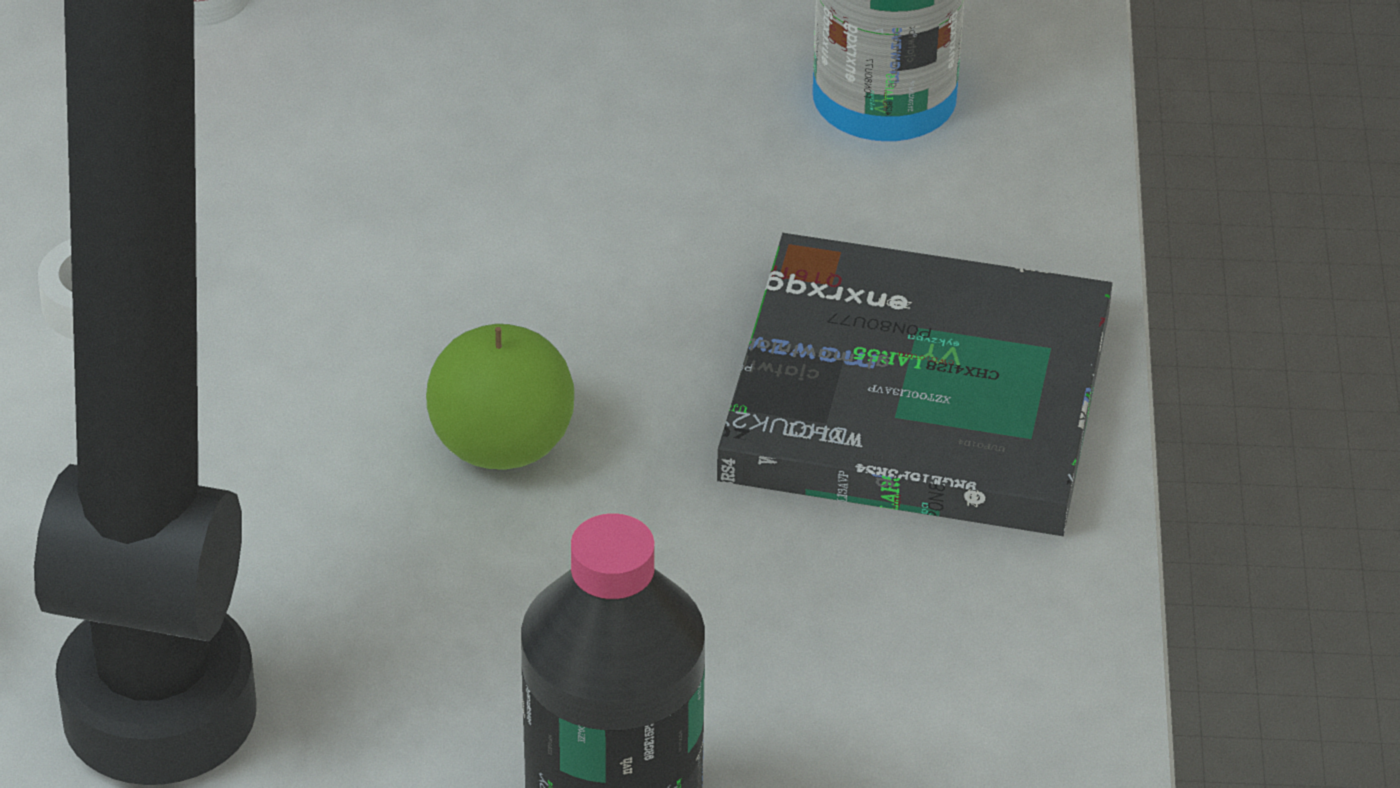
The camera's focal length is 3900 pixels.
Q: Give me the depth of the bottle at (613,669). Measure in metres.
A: 1.40 metres.
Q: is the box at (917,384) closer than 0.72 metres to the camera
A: Nope.
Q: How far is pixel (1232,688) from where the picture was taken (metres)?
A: 2.58 metres.
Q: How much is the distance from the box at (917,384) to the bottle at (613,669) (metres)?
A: 0.30 metres.
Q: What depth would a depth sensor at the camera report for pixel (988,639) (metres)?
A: 1.57 metres.
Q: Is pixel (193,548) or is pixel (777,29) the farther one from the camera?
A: Pixel (777,29).
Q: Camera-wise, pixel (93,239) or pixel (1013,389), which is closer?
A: Pixel (93,239).
